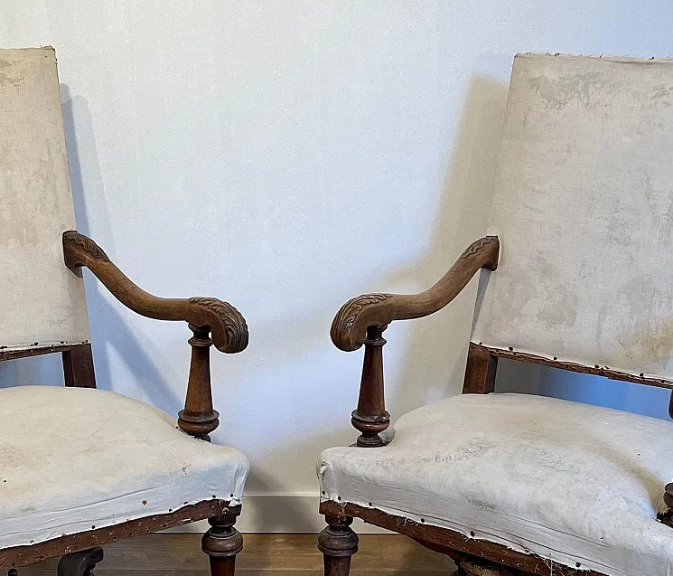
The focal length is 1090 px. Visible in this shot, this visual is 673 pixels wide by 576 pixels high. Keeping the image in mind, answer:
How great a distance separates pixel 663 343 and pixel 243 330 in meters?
0.79

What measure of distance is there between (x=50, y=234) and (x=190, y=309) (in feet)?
1.37

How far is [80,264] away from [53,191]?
153 mm

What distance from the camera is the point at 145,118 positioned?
94.7 inches

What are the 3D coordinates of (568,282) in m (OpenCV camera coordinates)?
(0.45, -0.01, 2.13)

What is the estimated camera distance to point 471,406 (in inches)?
80.3

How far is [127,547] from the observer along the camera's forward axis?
254 centimetres

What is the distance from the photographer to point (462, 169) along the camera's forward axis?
2459mm

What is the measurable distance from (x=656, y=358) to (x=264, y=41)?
1.05 m

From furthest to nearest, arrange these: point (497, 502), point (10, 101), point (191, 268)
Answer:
point (191, 268), point (10, 101), point (497, 502)

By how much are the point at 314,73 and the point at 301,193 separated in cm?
26

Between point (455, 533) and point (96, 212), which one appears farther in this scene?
point (96, 212)

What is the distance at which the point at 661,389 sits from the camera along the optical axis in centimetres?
251

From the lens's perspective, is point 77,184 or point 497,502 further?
point 77,184

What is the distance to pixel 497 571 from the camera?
1.80 metres

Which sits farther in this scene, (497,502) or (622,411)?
(622,411)

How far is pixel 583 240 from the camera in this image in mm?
2122

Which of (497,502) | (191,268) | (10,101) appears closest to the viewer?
(497,502)

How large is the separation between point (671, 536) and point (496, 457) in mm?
306

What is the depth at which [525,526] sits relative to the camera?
1.72 m

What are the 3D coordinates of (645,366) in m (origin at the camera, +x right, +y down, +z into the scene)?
(0.58, 0.15, 2.07)

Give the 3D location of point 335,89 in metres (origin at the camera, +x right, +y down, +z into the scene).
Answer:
(0.00, -0.43, 2.41)

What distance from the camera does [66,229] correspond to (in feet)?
7.06
